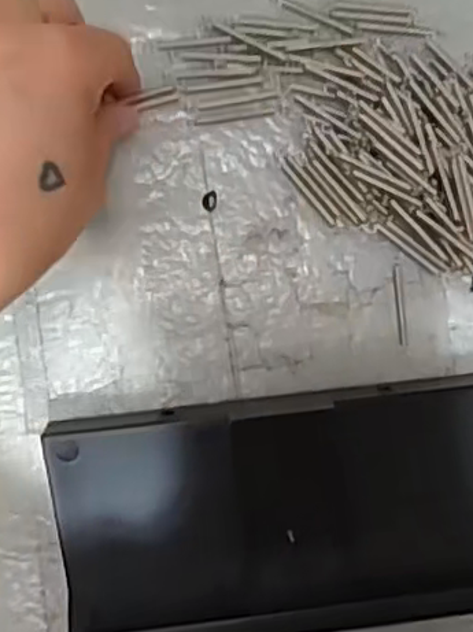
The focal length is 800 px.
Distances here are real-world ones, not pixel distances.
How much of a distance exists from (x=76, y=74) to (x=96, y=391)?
4.88 inches

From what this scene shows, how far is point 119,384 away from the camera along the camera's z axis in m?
0.31

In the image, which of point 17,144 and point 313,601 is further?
point 313,601

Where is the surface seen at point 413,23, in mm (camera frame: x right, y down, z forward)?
(71, -117, 315)

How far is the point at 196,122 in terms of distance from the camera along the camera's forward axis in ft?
1.01

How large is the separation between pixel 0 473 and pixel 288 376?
0.11 meters

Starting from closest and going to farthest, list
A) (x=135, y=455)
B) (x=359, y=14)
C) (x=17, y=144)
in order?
(x=17, y=144), (x=135, y=455), (x=359, y=14)

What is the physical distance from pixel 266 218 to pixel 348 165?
0.04 metres

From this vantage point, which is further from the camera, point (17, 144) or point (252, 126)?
point (252, 126)

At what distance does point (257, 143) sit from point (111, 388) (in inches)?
4.31

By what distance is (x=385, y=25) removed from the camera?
1.029 ft

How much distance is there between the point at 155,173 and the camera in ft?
1.01

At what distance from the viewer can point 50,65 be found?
0.744 feet

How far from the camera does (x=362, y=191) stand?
1.006 feet

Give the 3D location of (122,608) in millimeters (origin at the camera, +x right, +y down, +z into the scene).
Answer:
(-40, 101, 286)

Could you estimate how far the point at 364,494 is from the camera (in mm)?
297

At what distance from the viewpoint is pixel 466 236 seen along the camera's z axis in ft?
1.01

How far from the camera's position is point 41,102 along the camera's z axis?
22.5 centimetres

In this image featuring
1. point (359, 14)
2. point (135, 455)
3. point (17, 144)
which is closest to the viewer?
point (17, 144)

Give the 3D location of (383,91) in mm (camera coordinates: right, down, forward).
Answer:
(57, -87, 306)

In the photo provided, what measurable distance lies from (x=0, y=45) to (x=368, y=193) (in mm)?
146

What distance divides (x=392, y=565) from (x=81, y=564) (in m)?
0.11

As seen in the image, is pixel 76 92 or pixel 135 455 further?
pixel 135 455
